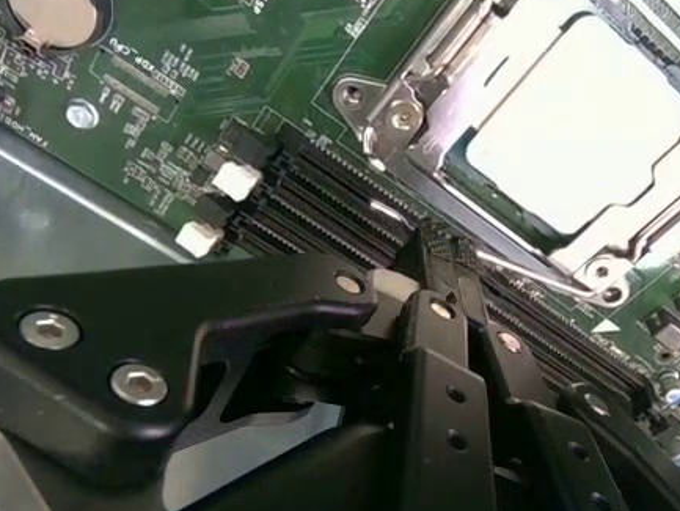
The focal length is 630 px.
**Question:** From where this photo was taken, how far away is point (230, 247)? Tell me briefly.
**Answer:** Roughly 6.7 inches from the viewpoint.

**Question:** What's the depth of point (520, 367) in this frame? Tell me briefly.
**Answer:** Close to 4.5 inches.

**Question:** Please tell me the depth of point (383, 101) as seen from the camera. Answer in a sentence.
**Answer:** Point (383, 101) sits about 6.0 inches away.

